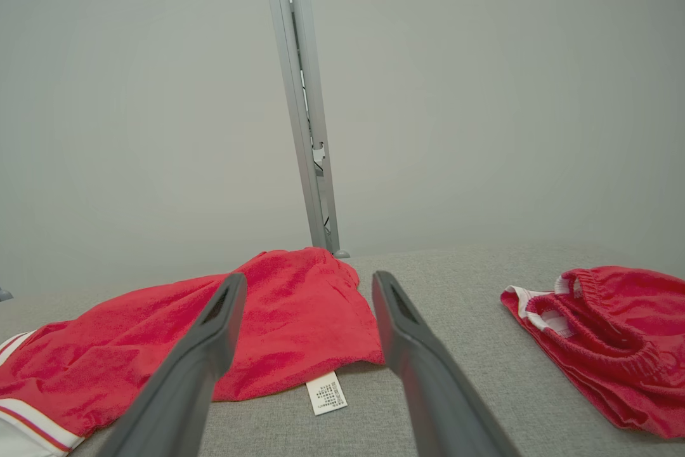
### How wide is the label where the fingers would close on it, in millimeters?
From the image, the width of the label is estimated at 25 millimeters.

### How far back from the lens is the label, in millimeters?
The label is at a depth of 235 millimeters.

